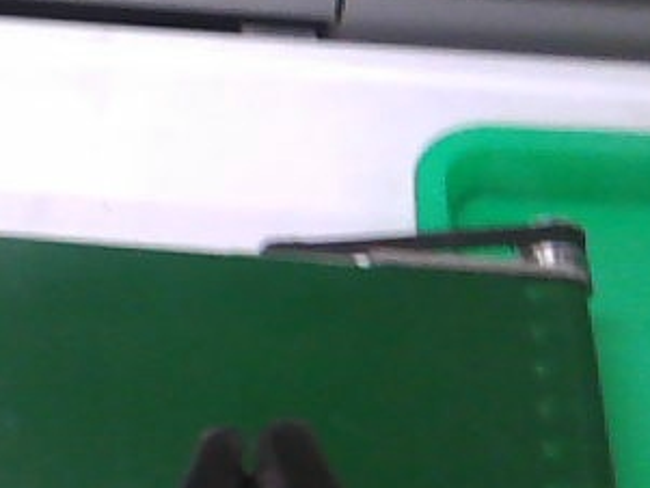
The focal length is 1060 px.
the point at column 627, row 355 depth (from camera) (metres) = 0.44
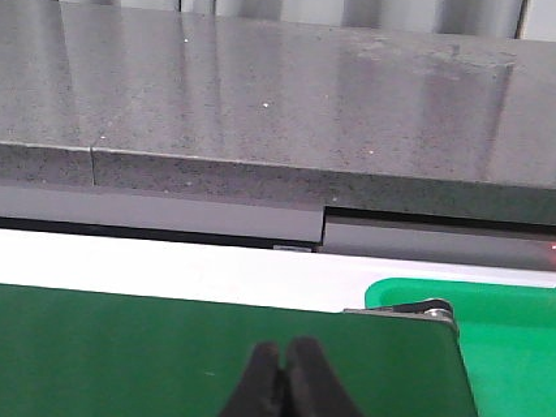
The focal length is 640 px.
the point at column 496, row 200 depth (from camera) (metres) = 0.59
